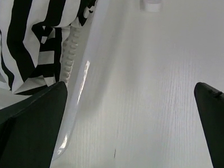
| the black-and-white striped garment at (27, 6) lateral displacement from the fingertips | 12.4 centimeters left |
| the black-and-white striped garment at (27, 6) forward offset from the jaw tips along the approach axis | 12.9 centimeters |
